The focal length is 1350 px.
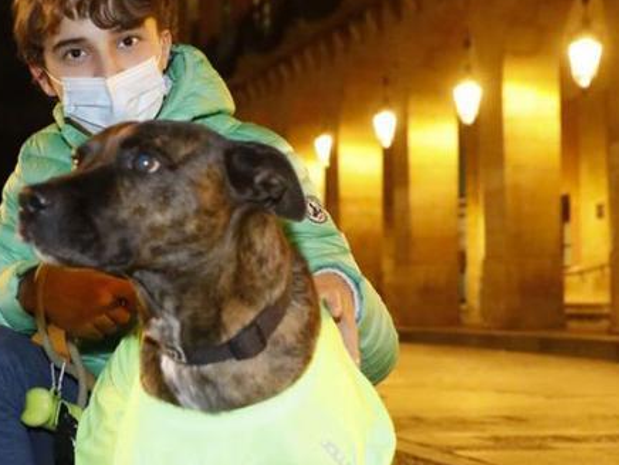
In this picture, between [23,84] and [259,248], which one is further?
[23,84]

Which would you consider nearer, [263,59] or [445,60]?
[445,60]

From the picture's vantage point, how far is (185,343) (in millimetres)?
2166

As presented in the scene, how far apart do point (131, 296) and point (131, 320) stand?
0.05 meters

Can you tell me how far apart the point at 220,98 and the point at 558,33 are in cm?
1687

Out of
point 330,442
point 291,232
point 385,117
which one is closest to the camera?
point 330,442

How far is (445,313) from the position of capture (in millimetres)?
21404

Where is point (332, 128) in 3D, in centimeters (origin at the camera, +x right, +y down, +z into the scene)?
(44, -202, 2633)

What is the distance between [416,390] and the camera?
33.5ft

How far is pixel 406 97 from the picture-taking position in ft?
74.5

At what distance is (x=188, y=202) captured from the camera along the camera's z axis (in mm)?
2191

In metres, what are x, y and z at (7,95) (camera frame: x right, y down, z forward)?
(-10.86, -4.91, 47.84)

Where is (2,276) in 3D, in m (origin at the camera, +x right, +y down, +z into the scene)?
(-0.60, 0.09, 2.61)

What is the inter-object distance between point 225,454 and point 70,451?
0.73 meters

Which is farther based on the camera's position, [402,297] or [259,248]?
[402,297]

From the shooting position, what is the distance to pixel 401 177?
22813 mm

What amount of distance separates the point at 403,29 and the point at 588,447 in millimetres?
16992

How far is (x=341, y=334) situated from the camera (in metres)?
2.50

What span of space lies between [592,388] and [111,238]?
8457 mm

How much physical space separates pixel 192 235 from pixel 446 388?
329 inches

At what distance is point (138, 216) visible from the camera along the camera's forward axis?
216 cm

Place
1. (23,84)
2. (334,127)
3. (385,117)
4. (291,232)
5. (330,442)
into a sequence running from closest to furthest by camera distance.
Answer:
(330,442)
(291,232)
(385,117)
(334,127)
(23,84)

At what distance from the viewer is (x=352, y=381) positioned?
224cm
